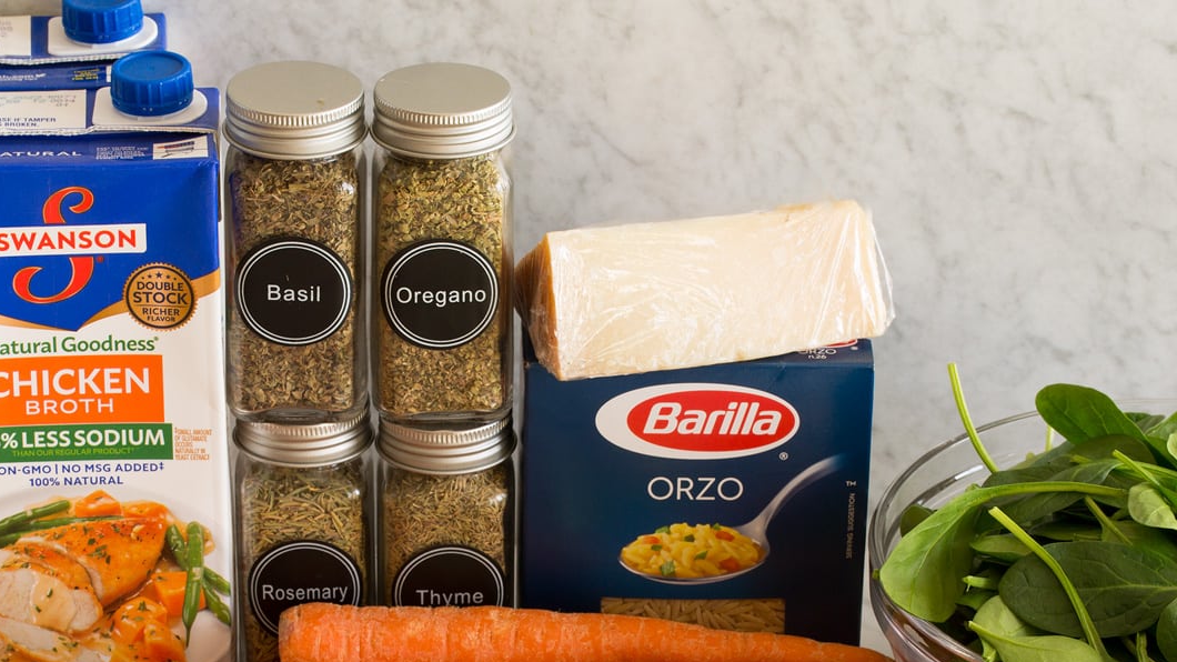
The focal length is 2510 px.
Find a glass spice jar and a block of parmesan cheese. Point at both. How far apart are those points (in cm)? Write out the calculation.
Glass spice jar: pixel (293, 242), depth ~ 81.4 cm
Block of parmesan cheese: pixel (703, 290), depth ~ 83.3 cm
Offset in the image plane ~ 13.5 cm
Depth offset = 83.3 - 81.4 = 1.9 cm
Total distance = sqrt(offset in the image plane**2 + depth offset**2) = sqrt(13.5**2 + 1.9**2) = 13.6 cm
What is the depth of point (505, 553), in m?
0.87
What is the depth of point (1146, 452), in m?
0.82
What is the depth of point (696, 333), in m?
0.83
